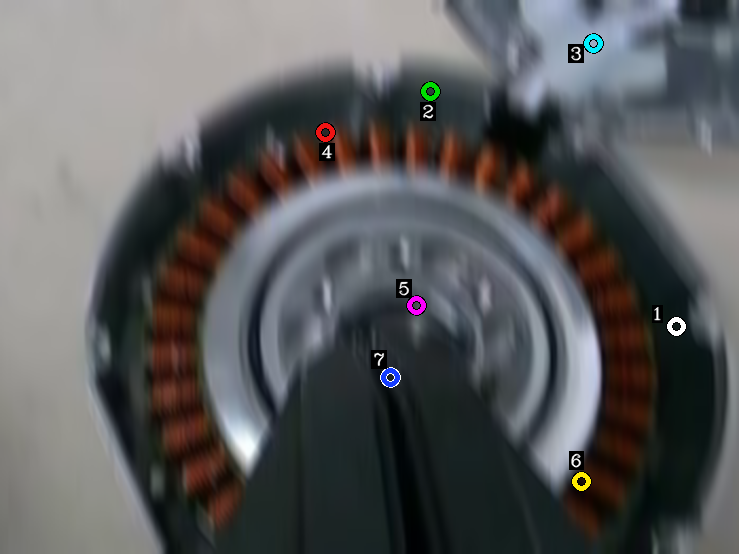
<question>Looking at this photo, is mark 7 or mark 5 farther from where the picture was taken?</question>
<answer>Mark 5</answer>
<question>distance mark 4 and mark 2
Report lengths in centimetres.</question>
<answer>Approximately 1.9 centimeters</answer>
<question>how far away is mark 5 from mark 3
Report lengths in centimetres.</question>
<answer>Approximately 4.6 centimeters</answer>
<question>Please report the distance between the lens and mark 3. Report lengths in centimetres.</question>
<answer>Approximately 12.6 centimeters</answer>
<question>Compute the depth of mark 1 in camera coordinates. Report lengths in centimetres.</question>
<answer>Approximately 13.0 centimeters</answer>
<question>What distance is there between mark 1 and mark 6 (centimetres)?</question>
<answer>Approximately 2.8 centimeters</answer>
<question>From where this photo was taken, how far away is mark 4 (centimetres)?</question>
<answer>Approximately 14.1 centimeters</answer>
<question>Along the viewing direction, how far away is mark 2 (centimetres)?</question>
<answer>Approximately 13.9 centimeters</answer>
